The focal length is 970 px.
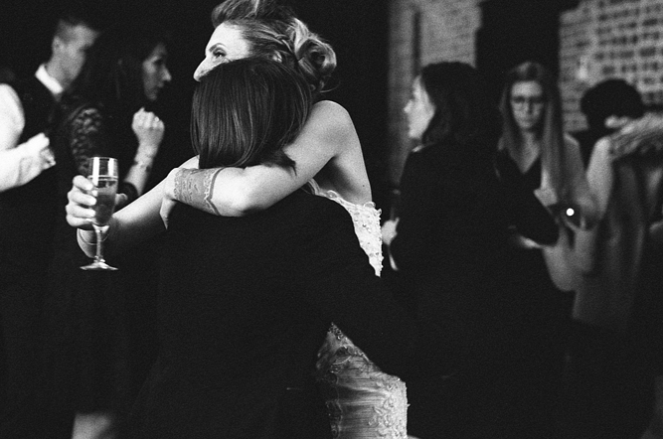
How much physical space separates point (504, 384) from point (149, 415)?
4.41 ft

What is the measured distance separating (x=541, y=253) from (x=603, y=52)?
357cm

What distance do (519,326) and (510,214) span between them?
0.30m

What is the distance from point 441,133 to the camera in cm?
267

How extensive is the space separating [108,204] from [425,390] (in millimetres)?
1154

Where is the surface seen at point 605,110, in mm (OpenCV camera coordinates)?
(1232, -490, 4423)

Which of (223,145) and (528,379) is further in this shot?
(528,379)

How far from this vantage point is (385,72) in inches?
423

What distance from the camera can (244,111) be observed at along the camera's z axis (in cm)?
152

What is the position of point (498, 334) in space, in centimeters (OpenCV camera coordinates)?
(44, 31, 262)

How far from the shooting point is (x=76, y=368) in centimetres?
248

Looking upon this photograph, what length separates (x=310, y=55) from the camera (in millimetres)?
1892

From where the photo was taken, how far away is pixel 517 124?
3664 mm

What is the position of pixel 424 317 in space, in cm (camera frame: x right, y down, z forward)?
(25, 26, 262)

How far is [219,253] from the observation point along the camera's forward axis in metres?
1.48

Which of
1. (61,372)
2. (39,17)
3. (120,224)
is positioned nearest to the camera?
(120,224)

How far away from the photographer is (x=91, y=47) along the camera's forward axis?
102 inches

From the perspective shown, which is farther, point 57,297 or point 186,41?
point 186,41

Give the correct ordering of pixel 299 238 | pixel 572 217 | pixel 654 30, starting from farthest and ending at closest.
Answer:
pixel 654 30, pixel 572 217, pixel 299 238

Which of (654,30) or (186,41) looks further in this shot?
(186,41)

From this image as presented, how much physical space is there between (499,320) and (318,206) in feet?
4.13

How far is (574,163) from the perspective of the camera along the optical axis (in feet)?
12.2

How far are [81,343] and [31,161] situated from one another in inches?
23.7
